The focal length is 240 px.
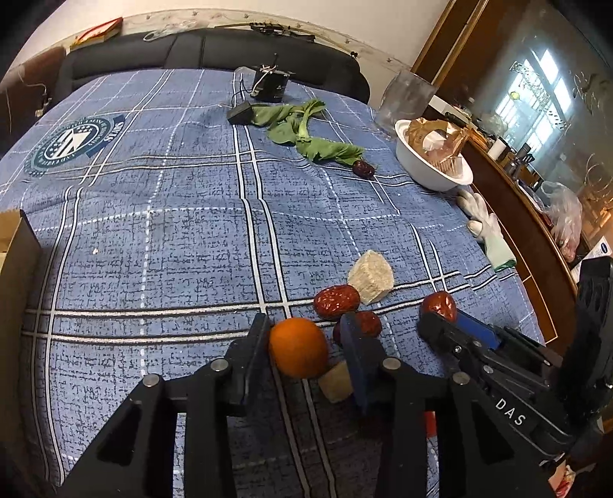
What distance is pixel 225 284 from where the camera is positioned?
132 mm

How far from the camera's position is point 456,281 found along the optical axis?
0.195 meters

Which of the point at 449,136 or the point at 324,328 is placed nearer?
the point at 324,328

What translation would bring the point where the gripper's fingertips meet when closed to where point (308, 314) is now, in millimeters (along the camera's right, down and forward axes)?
(2, -1, 9)

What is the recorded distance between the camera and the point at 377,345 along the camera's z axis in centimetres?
9.0

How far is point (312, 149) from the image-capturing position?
0.234 m

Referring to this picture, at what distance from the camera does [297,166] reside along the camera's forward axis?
22.2 centimetres

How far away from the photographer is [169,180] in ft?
0.530

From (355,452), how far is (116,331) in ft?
0.481

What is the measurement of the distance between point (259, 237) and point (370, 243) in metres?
0.095

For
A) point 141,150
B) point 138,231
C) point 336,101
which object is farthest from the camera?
point 336,101

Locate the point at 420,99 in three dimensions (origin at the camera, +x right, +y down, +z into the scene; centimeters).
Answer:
(21.1, -29.2, 32.3)

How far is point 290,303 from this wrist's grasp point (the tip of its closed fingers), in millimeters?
14

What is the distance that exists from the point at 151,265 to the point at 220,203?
0.068m

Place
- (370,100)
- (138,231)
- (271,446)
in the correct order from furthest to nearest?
(370,100) > (138,231) > (271,446)

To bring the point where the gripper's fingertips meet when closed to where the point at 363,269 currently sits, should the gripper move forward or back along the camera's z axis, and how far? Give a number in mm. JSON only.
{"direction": "forward", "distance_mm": 19}

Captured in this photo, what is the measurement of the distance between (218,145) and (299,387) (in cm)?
22.2

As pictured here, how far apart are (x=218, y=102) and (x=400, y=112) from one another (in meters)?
0.319

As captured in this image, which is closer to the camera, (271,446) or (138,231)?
(271,446)

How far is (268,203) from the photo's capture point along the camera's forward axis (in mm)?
178

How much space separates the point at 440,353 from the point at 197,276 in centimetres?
18.1

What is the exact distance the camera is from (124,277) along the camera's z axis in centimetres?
10.9

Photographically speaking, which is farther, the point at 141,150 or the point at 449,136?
the point at 449,136

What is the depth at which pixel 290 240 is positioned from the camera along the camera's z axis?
16.3 centimetres

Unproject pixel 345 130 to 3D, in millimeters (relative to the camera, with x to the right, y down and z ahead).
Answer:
(65, -205, 337)

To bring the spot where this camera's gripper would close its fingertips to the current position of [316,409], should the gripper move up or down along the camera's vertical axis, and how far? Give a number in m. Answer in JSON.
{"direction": "down", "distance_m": 0.046}

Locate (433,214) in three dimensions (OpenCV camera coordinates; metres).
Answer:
(0.161, -0.055, 0.262)
